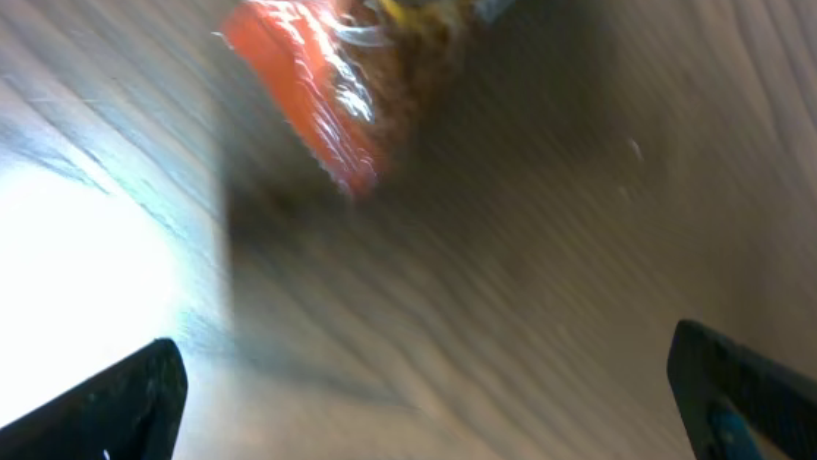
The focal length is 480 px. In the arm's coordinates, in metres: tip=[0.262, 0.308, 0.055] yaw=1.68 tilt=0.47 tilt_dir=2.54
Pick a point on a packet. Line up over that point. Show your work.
Packet: at (378, 38)
Going straight down, the gripper lands at: (356, 290)
Error right in the image ~ 0.000 m
Error up in the image ~ 0.072 m
Image right, in the arm's axes = (cos(yaw), sin(yaw)) = (cos(1.68), sin(1.68)) = (-0.109, 0.994)
Image up, in the arm's axes = (-sin(yaw), cos(yaw)) = (-0.994, -0.109)
Move = error right * image right + error up * image up = 0.000 * (-0.109, 0.994) + 0.072 * (-0.994, -0.109) = (-0.072, -0.008) m
Target = tip + move = (0.262, 0.308) + (-0.072, -0.008) = (0.190, 0.300) m
Length of the move = sqrt((-0.072)**2 + (-0.008)**2) = 0.072 m
Lined up already (within 0.02 m)? 0.072 >= 0.02, so no
